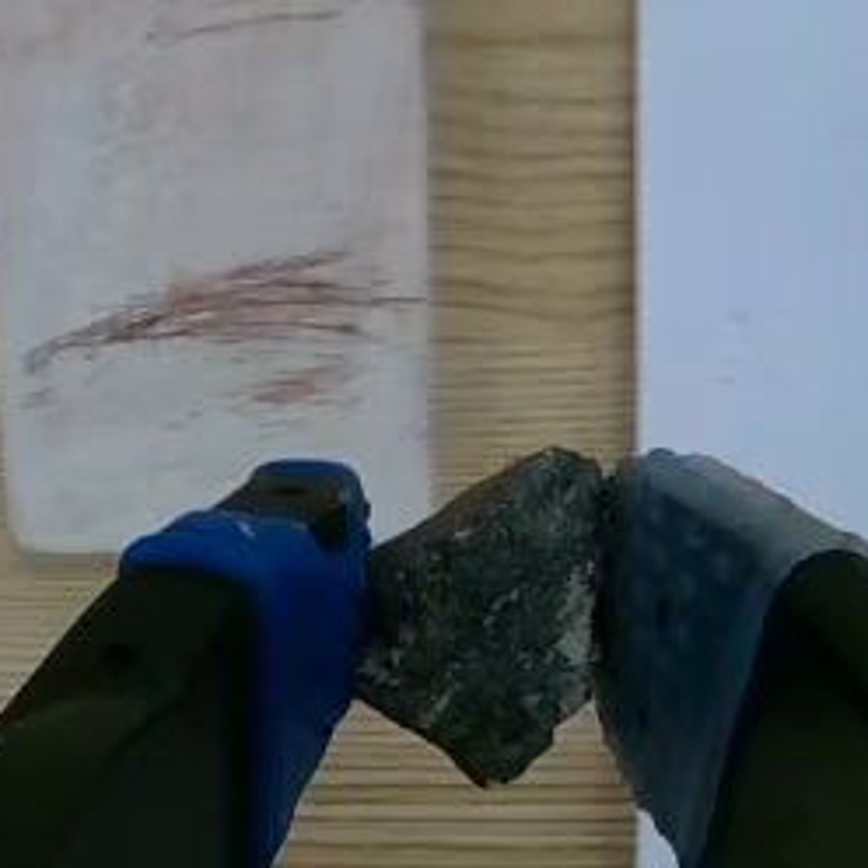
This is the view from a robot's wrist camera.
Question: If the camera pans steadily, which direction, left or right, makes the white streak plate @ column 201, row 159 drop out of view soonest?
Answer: Right.

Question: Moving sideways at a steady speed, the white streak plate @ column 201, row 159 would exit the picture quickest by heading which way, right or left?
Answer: Left.

